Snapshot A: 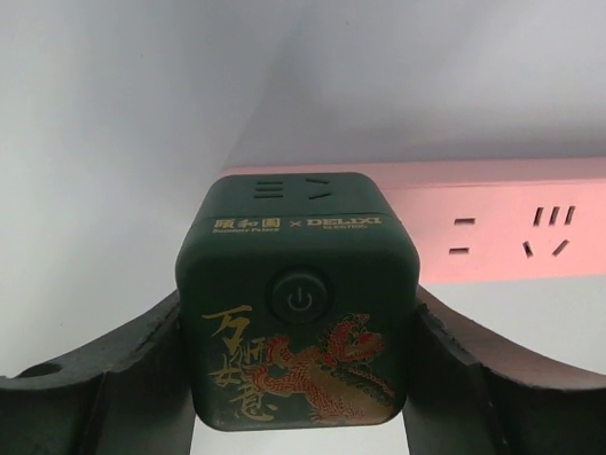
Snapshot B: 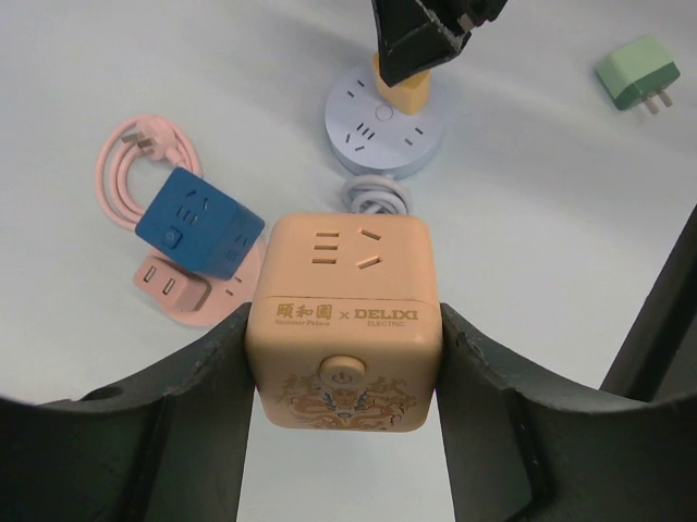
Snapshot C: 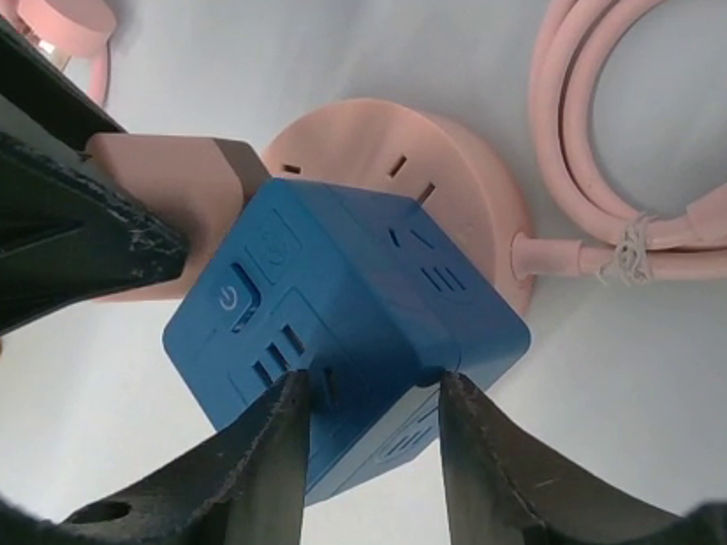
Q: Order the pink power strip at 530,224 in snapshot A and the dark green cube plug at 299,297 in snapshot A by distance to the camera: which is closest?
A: dark green cube plug
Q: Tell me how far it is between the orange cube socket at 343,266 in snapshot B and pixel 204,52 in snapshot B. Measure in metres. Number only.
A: 0.370
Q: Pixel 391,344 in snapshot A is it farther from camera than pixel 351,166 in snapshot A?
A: nope
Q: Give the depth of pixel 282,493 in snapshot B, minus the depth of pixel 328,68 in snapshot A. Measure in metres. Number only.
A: 0.197
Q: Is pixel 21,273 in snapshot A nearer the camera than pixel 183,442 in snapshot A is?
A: nope
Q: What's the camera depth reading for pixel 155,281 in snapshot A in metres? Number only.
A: 0.192
